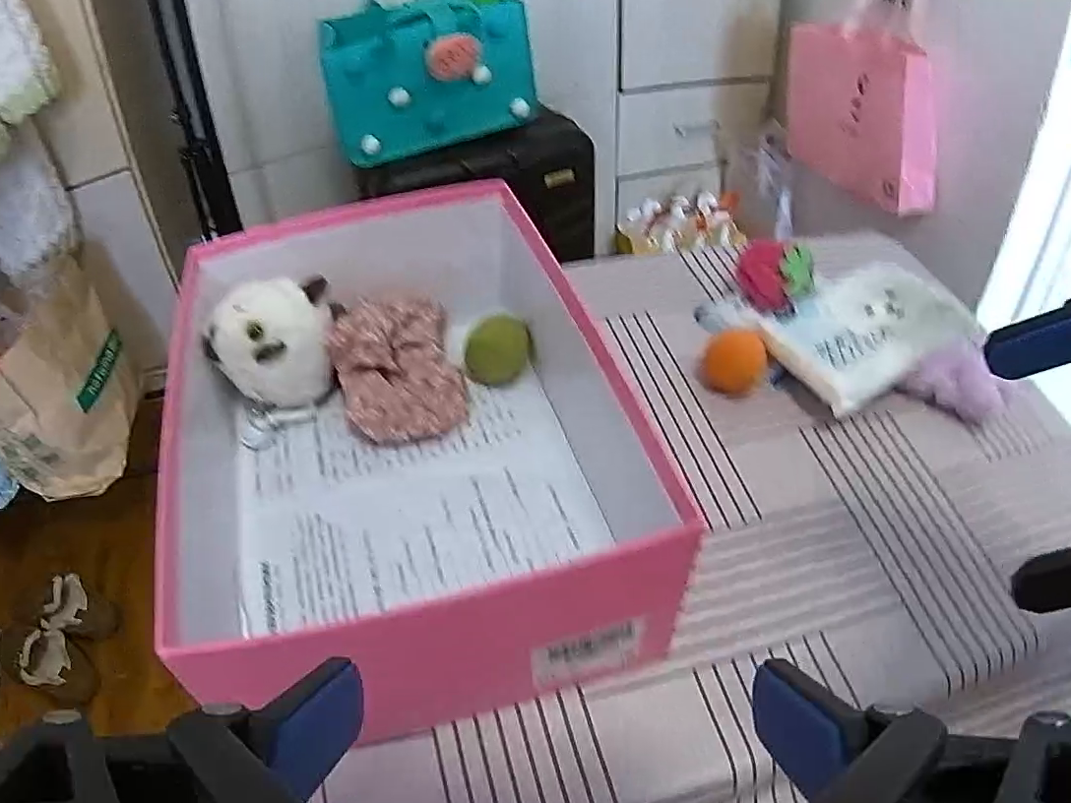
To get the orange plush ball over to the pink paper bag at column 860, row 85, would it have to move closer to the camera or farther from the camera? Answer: farther
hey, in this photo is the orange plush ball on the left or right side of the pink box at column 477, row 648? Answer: right
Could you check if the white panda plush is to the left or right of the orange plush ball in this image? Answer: left
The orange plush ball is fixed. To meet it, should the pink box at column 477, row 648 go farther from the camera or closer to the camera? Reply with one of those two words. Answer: farther
